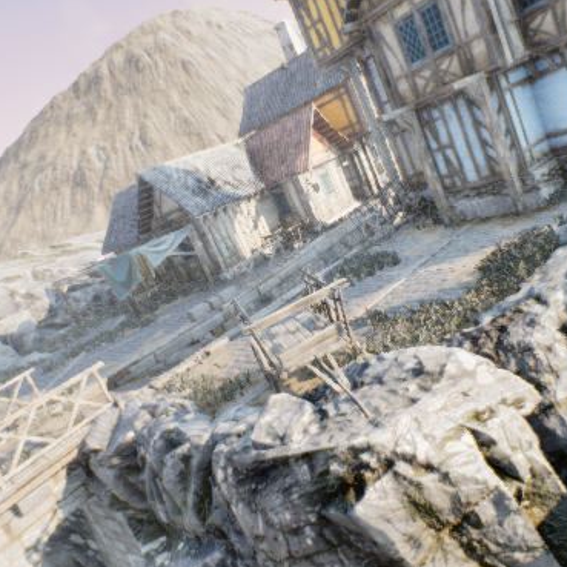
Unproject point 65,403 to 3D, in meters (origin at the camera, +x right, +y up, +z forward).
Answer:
(-6.19, -3.37, 14.72)

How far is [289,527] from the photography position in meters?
6.98

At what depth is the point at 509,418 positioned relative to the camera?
641cm

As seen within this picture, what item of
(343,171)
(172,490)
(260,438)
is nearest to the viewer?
(260,438)

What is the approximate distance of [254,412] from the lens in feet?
29.1

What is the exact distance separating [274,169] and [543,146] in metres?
15.0

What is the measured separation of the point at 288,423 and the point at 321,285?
8.32 feet

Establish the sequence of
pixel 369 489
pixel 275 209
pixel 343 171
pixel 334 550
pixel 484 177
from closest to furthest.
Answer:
pixel 369 489 < pixel 334 550 < pixel 484 177 < pixel 275 209 < pixel 343 171

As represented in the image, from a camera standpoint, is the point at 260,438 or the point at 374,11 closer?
the point at 260,438

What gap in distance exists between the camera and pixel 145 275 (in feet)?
70.7

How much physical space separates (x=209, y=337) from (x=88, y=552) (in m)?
7.04

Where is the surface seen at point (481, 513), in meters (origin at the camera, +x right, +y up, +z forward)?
(2.46, -2.82, 6.10)

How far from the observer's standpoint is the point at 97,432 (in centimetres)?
1139

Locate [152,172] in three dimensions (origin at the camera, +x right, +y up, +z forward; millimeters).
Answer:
(-6357, 5503, 24300)

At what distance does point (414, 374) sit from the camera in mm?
6834

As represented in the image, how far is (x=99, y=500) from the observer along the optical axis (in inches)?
468

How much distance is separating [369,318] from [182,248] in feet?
52.9

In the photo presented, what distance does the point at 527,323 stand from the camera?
7.23 meters

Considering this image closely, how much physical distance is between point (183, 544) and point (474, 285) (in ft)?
24.7

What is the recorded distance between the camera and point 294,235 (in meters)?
24.5

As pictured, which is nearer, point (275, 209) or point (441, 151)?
point (441, 151)

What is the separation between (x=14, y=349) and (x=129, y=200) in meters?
10.6
